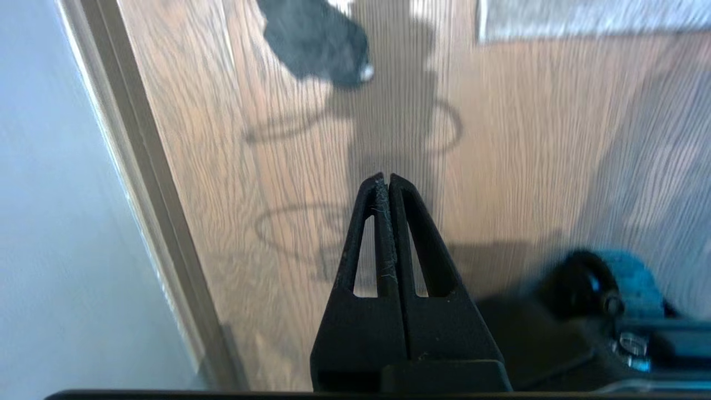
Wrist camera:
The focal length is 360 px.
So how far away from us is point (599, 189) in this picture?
Close to 49.9 cm.
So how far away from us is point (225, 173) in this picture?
Close to 48.9 cm.
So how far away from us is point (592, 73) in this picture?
Close to 42.9 cm.
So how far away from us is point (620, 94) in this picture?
Close to 44.0 cm.
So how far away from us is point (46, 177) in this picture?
Close to 31.8 cm.
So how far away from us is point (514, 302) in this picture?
Close to 57.3 cm.
